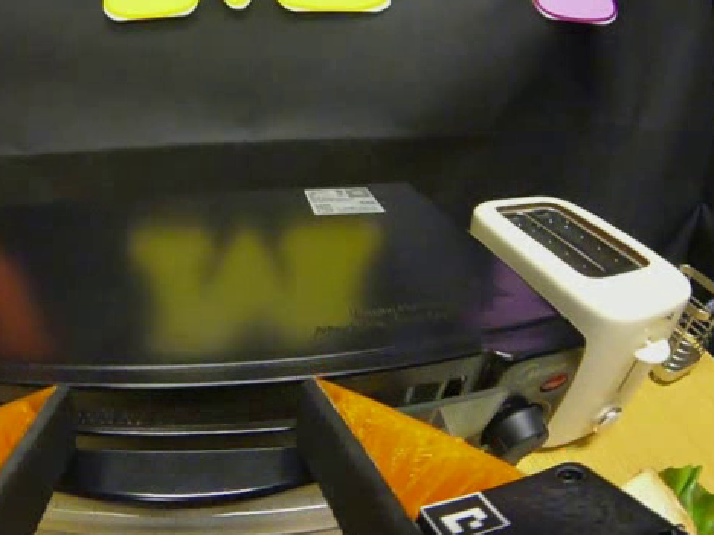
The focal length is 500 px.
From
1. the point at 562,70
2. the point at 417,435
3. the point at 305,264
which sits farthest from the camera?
the point at 562,70

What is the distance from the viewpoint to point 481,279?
0.222 m

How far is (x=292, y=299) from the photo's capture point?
0.640 ft

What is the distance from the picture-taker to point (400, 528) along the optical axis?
0.084m

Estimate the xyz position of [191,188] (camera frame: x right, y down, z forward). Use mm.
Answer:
(-185, -101, 517)

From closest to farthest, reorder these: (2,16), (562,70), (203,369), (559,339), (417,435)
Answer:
(417,435) < (203,369) < (559,339) < (2,16) < (562,70)

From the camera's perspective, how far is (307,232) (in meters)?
0.252

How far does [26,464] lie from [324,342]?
108 mm

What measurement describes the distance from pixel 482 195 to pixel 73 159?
0.524m

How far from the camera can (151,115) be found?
1.539 ft

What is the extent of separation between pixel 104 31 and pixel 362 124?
1.053 feet

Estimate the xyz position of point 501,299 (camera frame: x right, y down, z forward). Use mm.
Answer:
(64, 17, 208)

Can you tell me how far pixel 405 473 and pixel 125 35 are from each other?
0.530 meters

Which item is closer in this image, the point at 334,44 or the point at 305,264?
the point at 305,264

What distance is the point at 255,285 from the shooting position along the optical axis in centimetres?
20.1

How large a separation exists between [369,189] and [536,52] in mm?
457

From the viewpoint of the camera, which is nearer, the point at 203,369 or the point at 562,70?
the point at 203,369

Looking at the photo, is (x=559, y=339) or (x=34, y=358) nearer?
(x=34, y=358)

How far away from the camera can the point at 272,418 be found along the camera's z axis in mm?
159

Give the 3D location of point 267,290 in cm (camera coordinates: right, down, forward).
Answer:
(-3.6, 1.1, 19.9)

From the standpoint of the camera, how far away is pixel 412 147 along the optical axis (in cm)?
58.4

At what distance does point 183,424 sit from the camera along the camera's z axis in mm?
150

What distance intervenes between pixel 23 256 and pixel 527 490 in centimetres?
23.7
